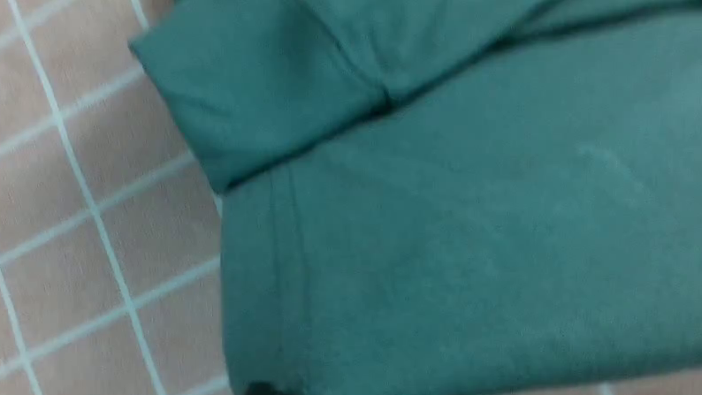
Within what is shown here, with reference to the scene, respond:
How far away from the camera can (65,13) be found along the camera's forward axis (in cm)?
31.4

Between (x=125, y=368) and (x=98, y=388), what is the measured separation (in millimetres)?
14

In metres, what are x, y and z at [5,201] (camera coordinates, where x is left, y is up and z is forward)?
(0.138, -0.002, 0.310)

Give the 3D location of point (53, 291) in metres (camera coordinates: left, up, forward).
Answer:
(0.116, -0.036, 0.301)

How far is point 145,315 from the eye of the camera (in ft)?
0.960

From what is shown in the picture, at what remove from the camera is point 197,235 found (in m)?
0.293

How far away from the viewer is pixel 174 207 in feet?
0.970

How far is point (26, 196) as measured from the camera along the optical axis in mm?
309

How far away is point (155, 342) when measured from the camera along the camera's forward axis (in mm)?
290

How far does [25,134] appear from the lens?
0.312 meters

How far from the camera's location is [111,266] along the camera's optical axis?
29.8cm

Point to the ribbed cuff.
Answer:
[247, 108]

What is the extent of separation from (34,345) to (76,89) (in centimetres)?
10.2

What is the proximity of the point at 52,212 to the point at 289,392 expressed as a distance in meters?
0.224
